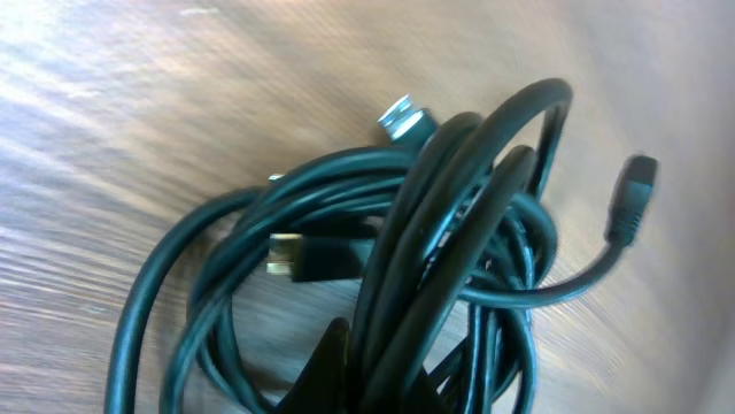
I need to know which is nearer the camera, the metallic plug near (402,115) or point (101,98).
=> Between the metallic plug near (402,115) and point (101,98), the one closer to the camera is point (101,98).
How far from point (132,154) is the metallic plug near (402,115)?
=> The 3D distance between the metallic plug near (402,115) and point (132,154) comes to 3.3 inches.
Let me know the depth of point (254,79).
=> Point (254,79) sits 4.1 inches from the camera.
Estimate the camera's range to the gold-tipped plug near (288,255).
=> The distance from the camera to the gold-tipped plug near (288,255) is 4.1 inches.
Is point (204,362) nearer the camera than point (711,201), or is it the reverse?
=> Of point (204,362) and point (711,201), the shallower in depth is point (204,362).
